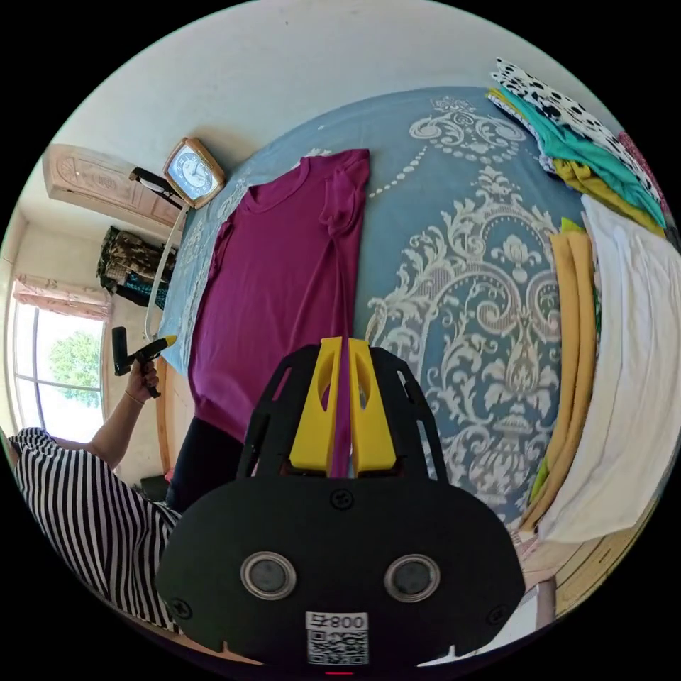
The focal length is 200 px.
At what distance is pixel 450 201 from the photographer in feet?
0.693

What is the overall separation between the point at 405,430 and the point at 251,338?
365 millimetres

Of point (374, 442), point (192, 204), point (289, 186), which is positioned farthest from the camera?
point (192, 204)

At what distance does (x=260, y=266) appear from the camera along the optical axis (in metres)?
0.393

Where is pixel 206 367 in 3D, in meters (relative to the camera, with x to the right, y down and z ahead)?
(-0.355, 0.057, 0.458)

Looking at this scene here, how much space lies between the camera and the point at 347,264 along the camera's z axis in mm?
280

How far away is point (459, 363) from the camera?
0.639ft

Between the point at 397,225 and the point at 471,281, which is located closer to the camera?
the point at 471,281

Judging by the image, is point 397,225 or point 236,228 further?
point 236,228

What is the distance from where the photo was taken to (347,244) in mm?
283

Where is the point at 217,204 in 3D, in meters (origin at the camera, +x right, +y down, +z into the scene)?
(-0.563, -0.647, 0.675)

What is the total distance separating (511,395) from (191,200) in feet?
4.951

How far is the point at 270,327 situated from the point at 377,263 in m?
0.213

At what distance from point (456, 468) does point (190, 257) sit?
113.6cm

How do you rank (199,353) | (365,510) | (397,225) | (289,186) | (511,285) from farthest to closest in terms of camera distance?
(199,353), (289,186), (397,225), (511,285), (365,510)

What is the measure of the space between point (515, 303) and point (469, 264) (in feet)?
0.231

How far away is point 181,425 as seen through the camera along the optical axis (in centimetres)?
203.4

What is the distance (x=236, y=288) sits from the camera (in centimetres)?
43.2

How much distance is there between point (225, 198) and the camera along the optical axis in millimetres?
641

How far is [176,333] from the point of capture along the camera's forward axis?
0.664m

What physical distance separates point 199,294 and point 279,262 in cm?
42.2

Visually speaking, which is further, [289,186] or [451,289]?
[289,186]

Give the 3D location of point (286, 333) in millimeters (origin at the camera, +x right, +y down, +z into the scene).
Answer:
(-89, -21, 324)
